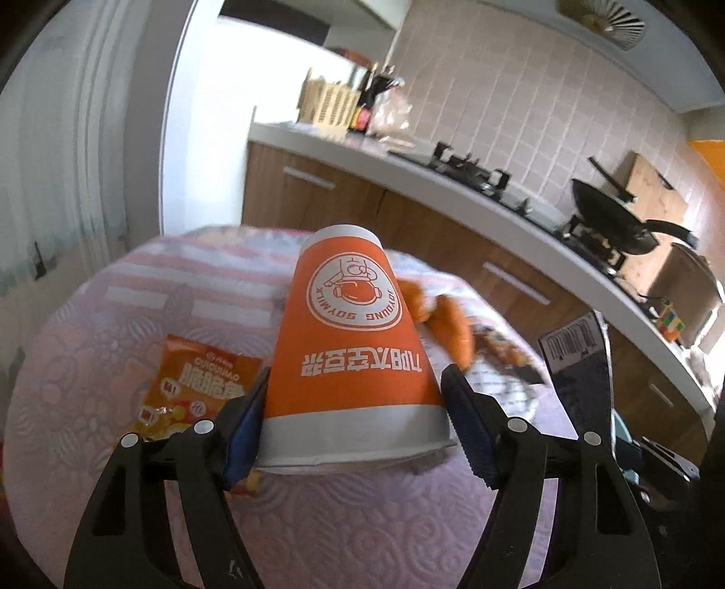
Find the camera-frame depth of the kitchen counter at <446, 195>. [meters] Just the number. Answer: 0.438
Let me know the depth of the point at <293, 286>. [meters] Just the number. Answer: 0.133
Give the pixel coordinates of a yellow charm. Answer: no yellow charm visible
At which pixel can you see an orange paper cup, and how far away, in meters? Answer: <349, 335>, 0.098 m
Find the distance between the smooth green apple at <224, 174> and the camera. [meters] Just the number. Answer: smooth green apple not found
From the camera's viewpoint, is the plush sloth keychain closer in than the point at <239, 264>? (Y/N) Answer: not in view
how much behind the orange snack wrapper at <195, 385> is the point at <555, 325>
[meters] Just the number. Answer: 0.285
